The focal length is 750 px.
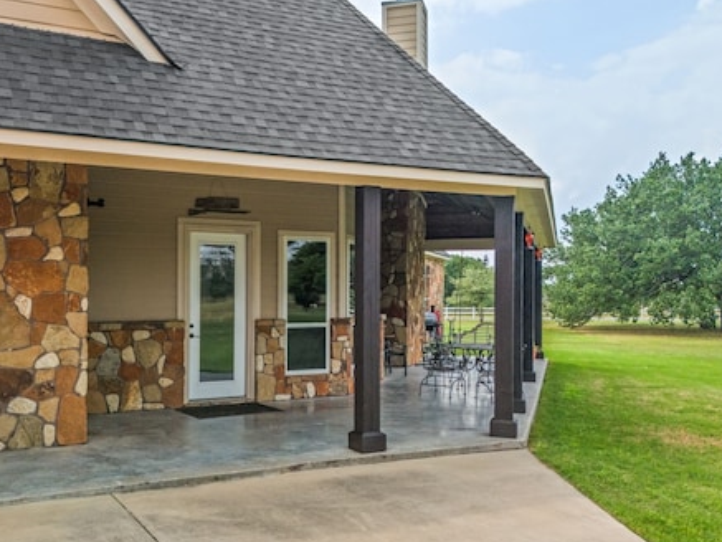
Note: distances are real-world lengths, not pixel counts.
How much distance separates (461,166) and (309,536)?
3755 millimetres

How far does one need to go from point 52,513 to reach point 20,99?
2888 millimetres

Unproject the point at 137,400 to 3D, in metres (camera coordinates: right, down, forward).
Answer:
(-2.57, 1.49, 8.43)

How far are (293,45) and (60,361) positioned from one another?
394 centimetres

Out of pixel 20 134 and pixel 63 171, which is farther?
pixel 63 171

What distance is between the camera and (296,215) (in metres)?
9.52

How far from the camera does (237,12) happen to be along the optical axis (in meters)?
7.96

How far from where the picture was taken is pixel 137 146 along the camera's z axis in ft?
17.9

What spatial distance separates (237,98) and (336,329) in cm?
416

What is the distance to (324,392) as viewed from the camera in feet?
32.2

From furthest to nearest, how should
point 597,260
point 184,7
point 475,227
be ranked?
point 597,260
point 475,227
point 184,7

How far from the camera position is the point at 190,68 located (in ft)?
21.7

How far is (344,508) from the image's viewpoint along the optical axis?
17.1 feet

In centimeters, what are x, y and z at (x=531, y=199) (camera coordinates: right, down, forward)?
(211, -89, 948)

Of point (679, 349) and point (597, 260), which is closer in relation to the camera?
point (679, 349)

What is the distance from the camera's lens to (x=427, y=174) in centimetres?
679

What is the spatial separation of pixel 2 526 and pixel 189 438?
2.53 meters

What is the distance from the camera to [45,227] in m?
6.44

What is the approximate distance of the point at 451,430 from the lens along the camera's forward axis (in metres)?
7.71

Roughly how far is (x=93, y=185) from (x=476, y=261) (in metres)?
45.4

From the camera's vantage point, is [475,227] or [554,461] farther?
[475,227]

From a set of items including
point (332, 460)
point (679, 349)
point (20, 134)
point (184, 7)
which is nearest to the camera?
point (20, 134)

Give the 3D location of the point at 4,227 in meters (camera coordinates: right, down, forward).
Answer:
(-3.08, -0.38, 6.29)
